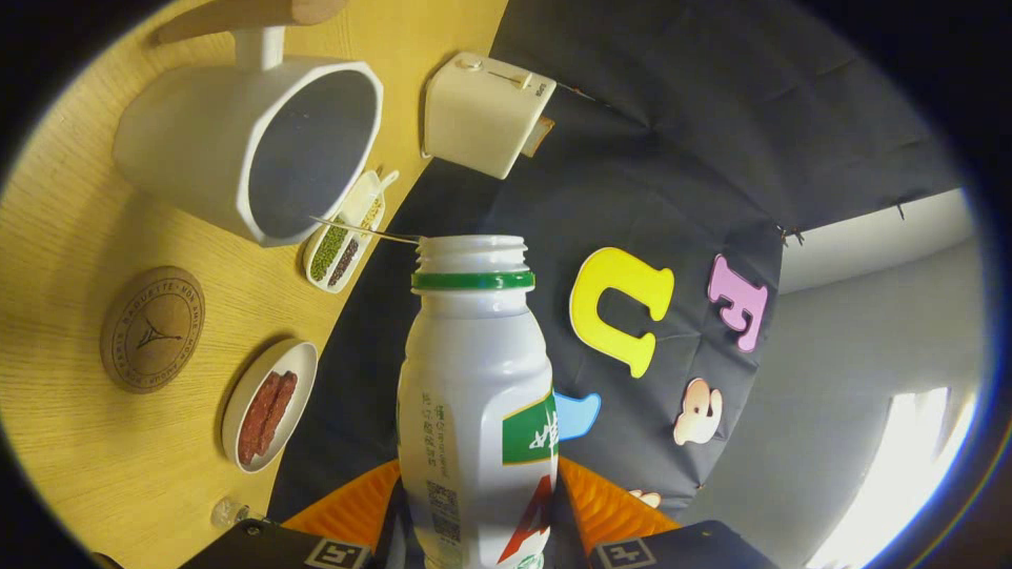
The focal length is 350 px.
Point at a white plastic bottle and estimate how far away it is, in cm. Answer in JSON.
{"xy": [474, 381], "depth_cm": 9.1}
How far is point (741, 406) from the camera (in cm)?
95.3
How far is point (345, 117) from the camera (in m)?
0.118
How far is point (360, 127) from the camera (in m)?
0.125
